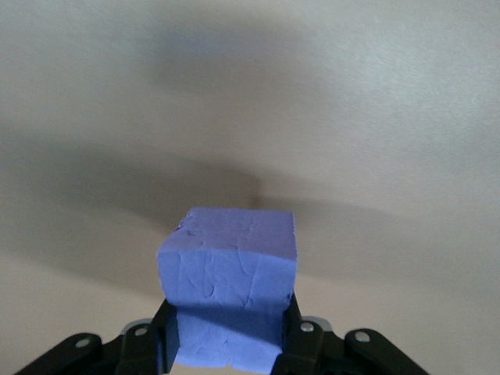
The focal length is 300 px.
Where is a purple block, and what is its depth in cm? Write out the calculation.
Position in the image: (228, 261)
Endpoints: (161, 285), (292, 293)
Size in the image = √((292 - 161)² + (293 - 285)²) = 131 px
True size ≈ 5.4 cm
Depth = focal length × true size / size in the image = 300 × 5.4 / 131 = 12.4 cm
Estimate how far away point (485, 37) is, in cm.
16.9
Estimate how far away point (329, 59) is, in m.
0.18
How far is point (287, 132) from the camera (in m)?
0.20
